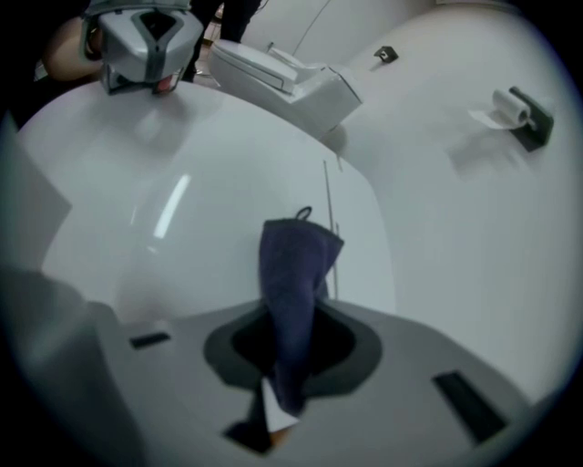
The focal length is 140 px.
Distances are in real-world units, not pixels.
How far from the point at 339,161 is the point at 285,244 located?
0.241 meters

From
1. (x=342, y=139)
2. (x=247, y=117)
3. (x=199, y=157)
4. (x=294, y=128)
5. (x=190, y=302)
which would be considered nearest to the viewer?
(x=190, y=302)

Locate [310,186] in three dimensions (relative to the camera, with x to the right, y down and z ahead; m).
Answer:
(0.022, -0.057, 0.176)

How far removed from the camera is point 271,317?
0.079 meters

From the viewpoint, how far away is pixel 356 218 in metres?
0.221

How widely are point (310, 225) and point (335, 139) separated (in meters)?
0.949

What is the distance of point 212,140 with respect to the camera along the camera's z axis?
4.43 inches

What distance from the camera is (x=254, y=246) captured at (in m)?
0.111

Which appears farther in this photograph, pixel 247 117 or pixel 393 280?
pixel 393 280

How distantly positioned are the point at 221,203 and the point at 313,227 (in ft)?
0.250

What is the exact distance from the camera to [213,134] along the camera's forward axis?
115 mm

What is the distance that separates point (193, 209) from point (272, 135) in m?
0.144

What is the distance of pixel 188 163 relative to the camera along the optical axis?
9.4 cm

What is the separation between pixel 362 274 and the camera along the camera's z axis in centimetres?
18.6

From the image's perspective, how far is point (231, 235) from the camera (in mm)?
103

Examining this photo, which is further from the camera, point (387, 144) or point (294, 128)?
point (387, 144)

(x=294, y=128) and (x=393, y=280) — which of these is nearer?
(x=294, y=128)

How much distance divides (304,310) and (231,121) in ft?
0.672

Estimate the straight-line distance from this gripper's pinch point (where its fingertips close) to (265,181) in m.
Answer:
0.109

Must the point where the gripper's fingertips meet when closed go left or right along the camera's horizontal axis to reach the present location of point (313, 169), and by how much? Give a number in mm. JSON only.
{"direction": "right", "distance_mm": 37}

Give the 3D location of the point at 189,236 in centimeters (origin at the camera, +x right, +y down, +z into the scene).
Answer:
(-7.4, 0.5, 8.4)

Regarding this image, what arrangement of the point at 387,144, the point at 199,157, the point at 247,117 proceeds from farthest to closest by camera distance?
the point at 387,144 → the point at 247,117 → the point at 199,157

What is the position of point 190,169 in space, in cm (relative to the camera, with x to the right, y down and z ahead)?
(-8.7, -5.1, 9.5)

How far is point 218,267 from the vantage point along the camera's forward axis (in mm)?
90

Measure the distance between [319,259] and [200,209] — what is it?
3.80 inches

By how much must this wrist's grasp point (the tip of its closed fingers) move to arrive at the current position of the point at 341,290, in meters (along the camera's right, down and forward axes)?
(0.064, 0.020, 0.046)

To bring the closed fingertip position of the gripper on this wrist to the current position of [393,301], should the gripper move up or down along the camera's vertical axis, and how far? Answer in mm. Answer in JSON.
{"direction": "down", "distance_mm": 94}
